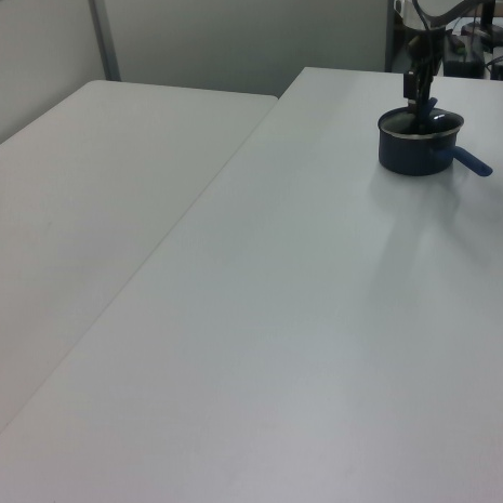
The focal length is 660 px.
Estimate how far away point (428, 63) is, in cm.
131.6
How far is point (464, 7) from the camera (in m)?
1.065
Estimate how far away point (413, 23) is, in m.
1.232
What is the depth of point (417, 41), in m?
1.256
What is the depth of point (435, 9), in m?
1.086
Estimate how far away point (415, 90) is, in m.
1.288
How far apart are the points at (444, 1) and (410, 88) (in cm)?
23.7
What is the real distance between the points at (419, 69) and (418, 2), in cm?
19.5
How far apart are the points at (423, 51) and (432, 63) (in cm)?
6.1
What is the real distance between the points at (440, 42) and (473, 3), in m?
0.210
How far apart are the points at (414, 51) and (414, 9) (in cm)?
8.4
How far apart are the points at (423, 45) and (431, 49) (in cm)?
1.7
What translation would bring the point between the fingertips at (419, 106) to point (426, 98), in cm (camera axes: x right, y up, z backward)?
1.9, 1.9, -1.5
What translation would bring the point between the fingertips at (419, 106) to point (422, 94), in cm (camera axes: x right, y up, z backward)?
1.0, 2.8, -1.4
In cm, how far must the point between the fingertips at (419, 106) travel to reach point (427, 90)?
3.9
